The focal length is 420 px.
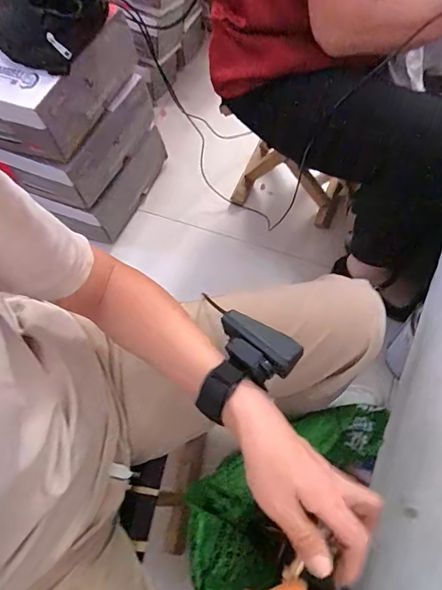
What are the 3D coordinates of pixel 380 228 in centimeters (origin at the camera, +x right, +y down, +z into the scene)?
(26.9, -11.1, 67.5)

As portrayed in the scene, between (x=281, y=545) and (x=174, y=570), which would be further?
(x=174, y=570)

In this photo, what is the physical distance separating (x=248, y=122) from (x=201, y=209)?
330 mm

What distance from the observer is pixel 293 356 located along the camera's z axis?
0.335 metres

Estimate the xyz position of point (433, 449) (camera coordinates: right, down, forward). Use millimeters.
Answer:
(208, 151, 386)

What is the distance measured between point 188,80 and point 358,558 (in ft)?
4.088

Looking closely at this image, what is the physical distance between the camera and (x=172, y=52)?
1.229 m

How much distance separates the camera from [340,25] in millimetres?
538

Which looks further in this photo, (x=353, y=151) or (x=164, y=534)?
(x=164, y=534)

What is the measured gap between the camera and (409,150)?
57.8 cm

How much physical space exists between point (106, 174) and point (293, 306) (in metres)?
0.604

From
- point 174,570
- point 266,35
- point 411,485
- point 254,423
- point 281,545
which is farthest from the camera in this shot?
point 174,570

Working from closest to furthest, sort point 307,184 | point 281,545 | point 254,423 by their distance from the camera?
point 254,423
point 281,545
point 307,184

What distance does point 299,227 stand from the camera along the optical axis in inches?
39.65

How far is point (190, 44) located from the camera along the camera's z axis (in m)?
1.218

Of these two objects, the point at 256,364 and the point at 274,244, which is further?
the point at 274,244

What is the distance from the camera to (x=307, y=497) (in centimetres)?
29.7

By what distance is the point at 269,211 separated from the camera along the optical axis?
1.065 m

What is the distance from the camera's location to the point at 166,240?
1.046 meters

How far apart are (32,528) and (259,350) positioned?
24.3cm

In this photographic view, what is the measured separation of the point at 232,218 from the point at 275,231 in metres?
0.113

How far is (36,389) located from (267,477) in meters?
0.201

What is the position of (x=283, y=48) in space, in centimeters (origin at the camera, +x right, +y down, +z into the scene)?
(9.5, -36.4, 61.2)
